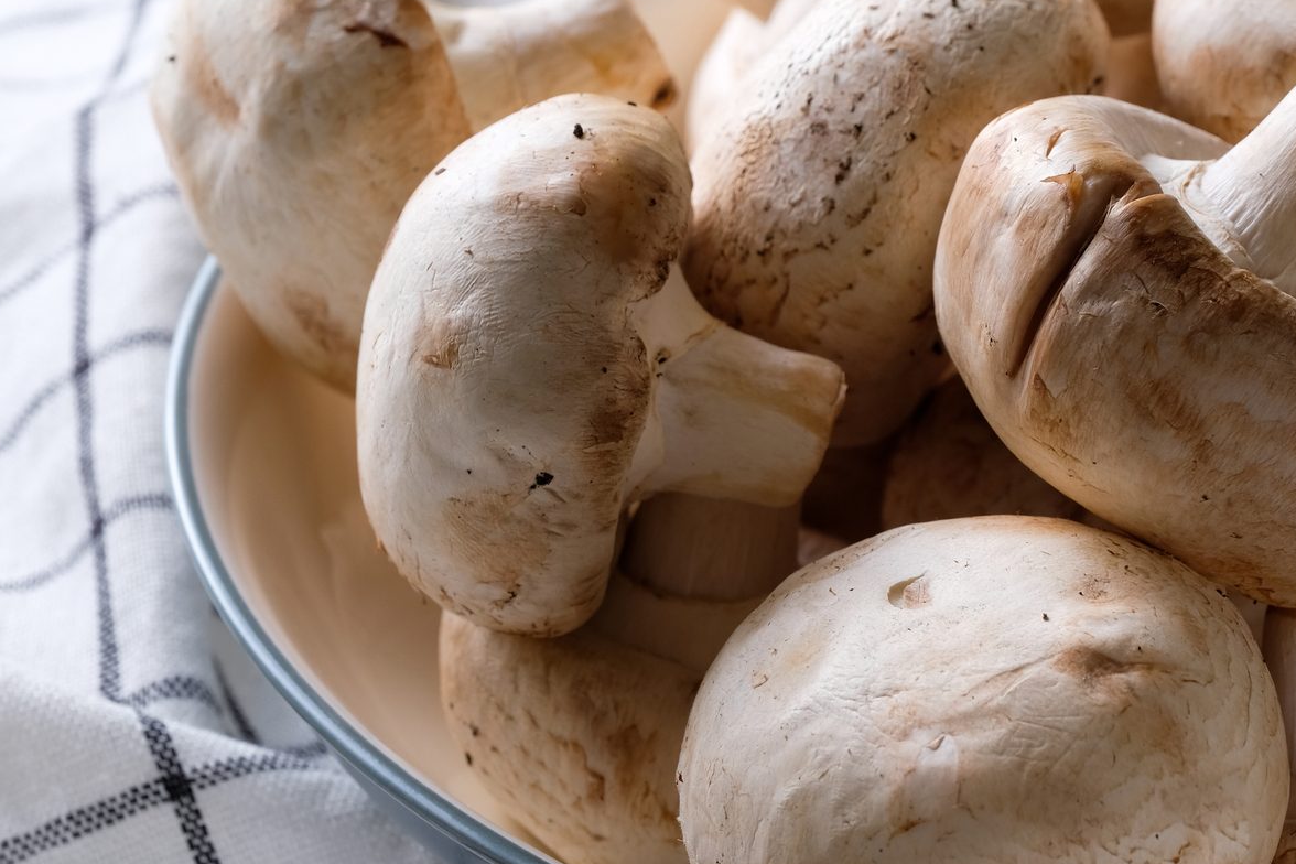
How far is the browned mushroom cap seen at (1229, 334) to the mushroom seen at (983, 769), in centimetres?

4.3 centimetres.

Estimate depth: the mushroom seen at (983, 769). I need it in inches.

10.6 inches.

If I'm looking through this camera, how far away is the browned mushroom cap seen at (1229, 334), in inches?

11.0 inches.

